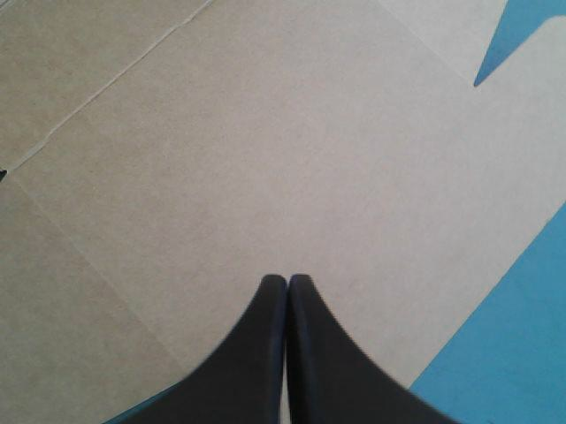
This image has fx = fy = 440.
The depth of the surface at (214, 271) is 28.9 cm.
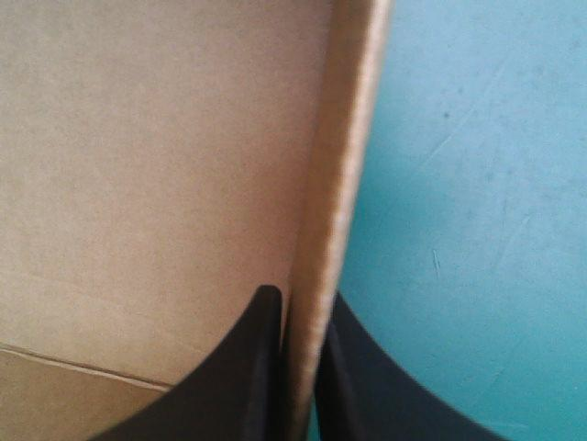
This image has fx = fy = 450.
The depth of the surface at (260, 291) is 11.3 cm.
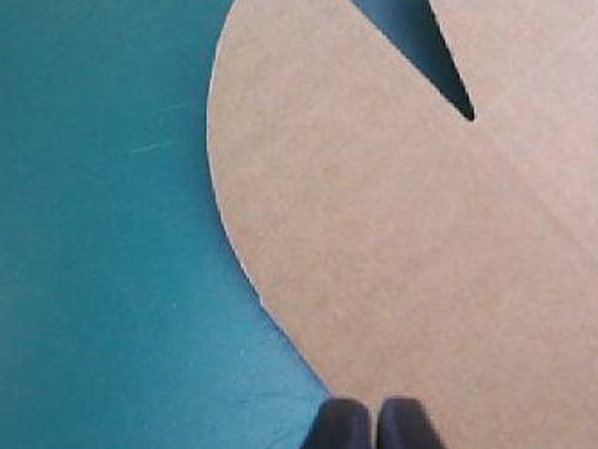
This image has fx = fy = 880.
The depth of the surface at (390, 216) is 31.5 cm.
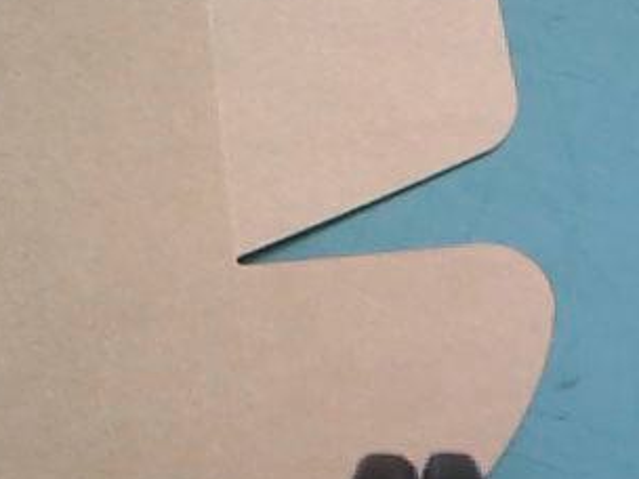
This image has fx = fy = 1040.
The depth of the surface at (223, 59) is 35.0 cm.
